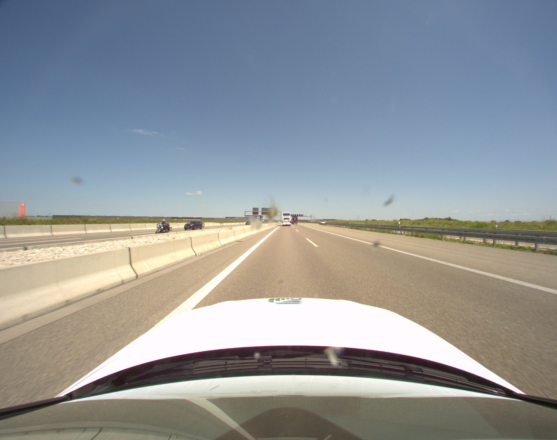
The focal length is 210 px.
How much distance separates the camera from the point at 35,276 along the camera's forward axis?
3554mm

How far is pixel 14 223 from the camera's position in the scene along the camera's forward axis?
21624mm

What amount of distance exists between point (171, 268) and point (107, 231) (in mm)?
29562

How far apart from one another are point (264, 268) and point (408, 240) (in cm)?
1278

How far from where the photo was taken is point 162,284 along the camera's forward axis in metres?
5.09

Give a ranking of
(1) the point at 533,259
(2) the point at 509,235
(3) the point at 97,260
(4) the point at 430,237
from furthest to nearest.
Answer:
(4) the point at 430,237 → (2) the point at 509,235 → (1) the point at 533,259 → (3) the point at 97,260

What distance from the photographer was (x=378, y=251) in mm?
9875

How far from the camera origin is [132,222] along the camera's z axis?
3778 cm

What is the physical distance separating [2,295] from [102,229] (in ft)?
104

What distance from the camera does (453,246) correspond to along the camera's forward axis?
11300mm

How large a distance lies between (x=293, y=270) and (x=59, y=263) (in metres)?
5.23

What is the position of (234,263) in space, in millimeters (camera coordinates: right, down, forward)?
(-1746, 1600, 7576)

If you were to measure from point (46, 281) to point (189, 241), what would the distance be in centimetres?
527

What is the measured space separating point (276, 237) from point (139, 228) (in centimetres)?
2774

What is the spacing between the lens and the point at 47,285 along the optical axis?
3.72m

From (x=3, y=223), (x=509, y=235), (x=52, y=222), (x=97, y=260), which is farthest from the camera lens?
(x=52, y=222)

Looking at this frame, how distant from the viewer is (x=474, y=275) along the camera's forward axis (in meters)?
5.50

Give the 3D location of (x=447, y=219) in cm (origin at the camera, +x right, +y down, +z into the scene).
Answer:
(2972, 20, 3751)

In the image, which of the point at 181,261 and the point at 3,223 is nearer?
the point at 181,261

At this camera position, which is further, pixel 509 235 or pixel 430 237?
pixel 430 237

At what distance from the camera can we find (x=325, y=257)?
8.53m

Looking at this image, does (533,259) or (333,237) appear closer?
(533,259)

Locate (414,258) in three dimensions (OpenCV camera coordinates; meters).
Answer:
(5.12, 1.51, 8.08)
